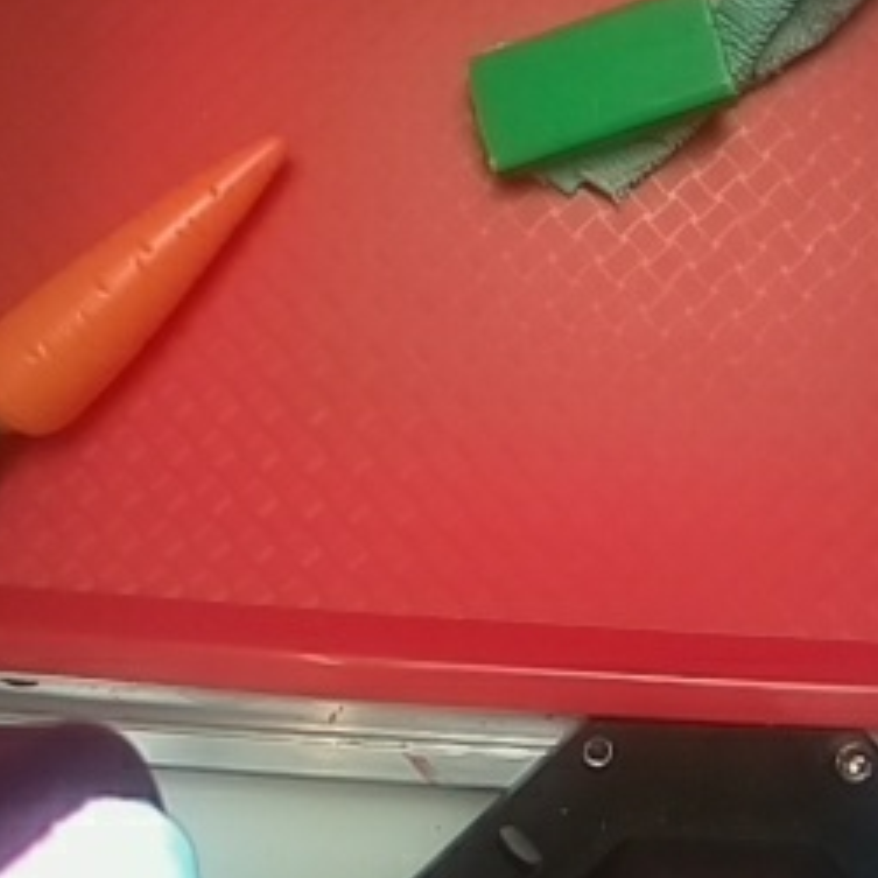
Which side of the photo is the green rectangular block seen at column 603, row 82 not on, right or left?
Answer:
left
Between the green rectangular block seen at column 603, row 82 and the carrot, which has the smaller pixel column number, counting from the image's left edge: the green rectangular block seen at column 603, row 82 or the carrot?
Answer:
the carrot
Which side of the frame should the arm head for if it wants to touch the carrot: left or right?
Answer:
left
